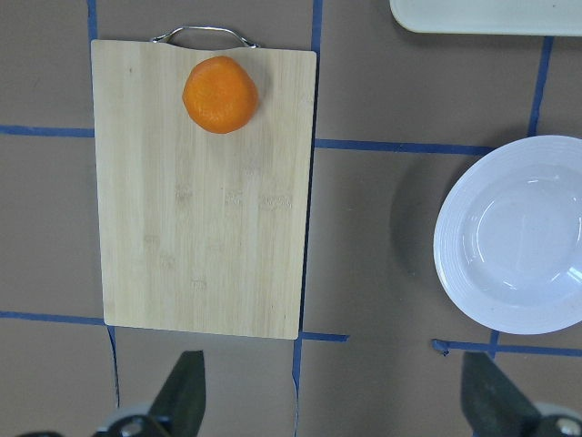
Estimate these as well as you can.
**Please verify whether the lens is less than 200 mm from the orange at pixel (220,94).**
No

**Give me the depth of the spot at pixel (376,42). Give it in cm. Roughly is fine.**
I'd estimate 45 cm.

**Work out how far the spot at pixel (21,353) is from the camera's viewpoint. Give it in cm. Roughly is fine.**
Maybe 56 cm.

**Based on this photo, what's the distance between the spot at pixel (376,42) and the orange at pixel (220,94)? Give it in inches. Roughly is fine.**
It comes to 7 in.

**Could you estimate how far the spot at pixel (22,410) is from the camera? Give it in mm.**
The depth is 581 mm.

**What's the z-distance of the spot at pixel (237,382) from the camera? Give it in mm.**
Around 551 mm.

